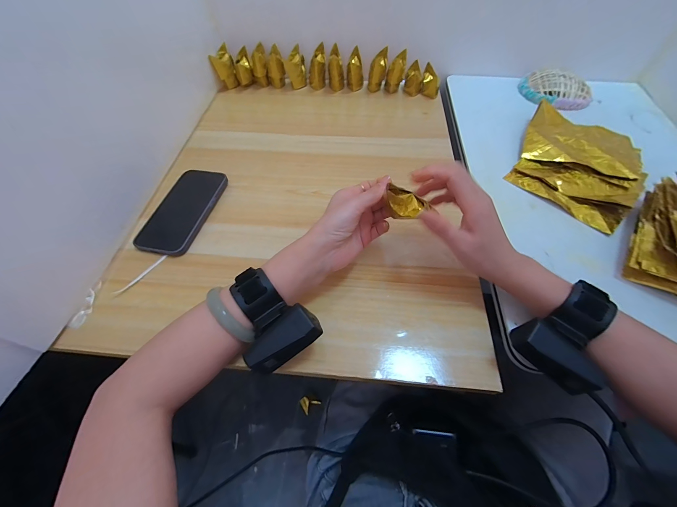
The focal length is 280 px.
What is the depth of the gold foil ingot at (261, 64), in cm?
59.1
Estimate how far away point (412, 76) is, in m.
0.561
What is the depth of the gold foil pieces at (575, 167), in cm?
42.9
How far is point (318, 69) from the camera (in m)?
0.564
